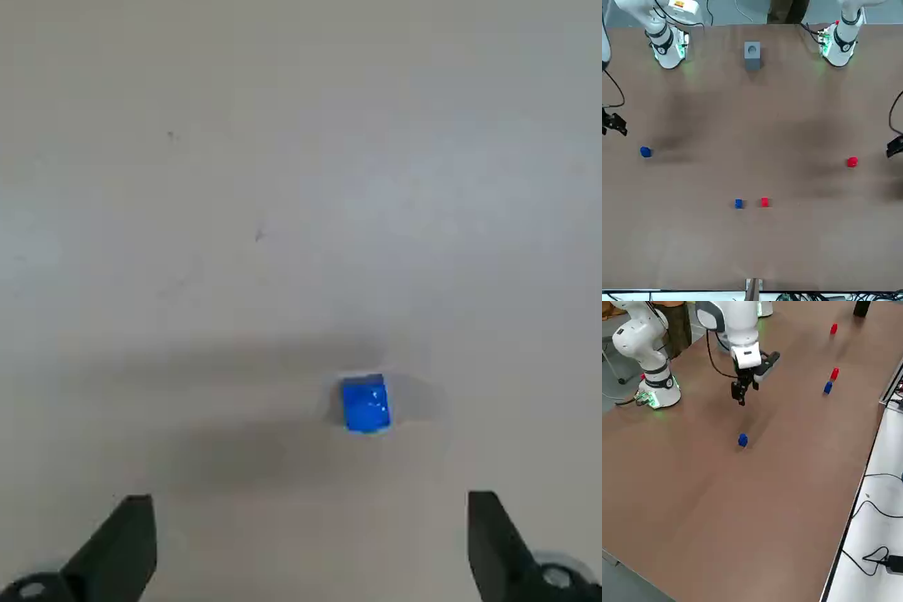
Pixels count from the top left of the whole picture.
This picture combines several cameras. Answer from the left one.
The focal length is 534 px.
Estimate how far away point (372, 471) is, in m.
0.404
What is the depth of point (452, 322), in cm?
39.4
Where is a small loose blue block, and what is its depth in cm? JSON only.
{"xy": [366, 405], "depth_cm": 35.6}
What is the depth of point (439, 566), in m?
0.408
